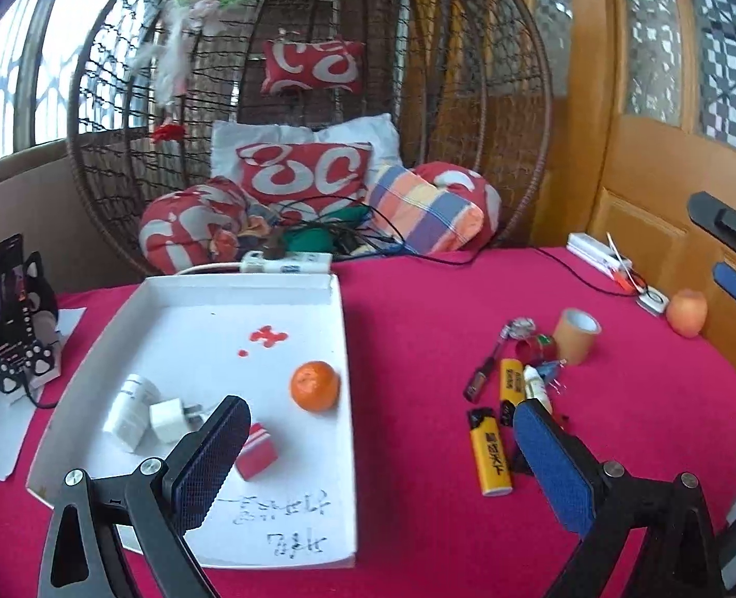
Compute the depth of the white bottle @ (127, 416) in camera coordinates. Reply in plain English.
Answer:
Estimated at 17.9 cm.
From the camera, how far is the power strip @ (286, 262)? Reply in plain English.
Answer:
Roughly 41.5 cm.
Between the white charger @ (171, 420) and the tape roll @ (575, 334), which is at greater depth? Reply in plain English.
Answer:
The tape roll, by depth.
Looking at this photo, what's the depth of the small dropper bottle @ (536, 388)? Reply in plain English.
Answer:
Close to 25.4 cm.
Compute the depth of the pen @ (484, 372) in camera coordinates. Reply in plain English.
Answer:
28.8 cm from the camera.
